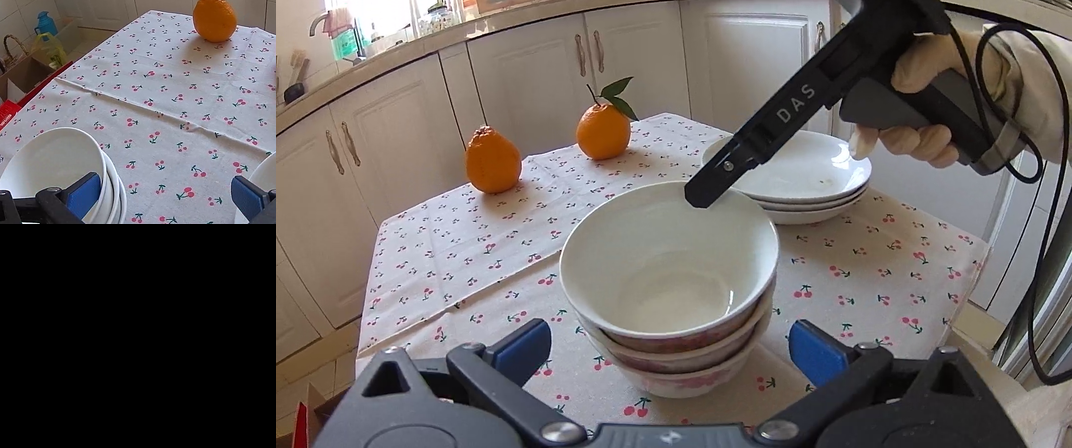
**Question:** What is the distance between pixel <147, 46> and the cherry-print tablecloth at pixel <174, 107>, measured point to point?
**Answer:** 17.7 centimeters.

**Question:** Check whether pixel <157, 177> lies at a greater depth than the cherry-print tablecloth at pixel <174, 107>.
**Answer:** No.

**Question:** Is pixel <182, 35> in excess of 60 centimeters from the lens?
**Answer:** No.

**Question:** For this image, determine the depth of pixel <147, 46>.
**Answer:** 45.0 centimeters.

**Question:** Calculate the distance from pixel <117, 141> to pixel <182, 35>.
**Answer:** 27.2 centimeters.

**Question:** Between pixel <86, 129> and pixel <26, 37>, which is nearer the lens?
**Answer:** Pixel <86, 129>.

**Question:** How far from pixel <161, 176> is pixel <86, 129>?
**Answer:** 13.1 centimeters.

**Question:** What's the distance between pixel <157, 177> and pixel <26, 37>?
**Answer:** 182.2 centimeters.

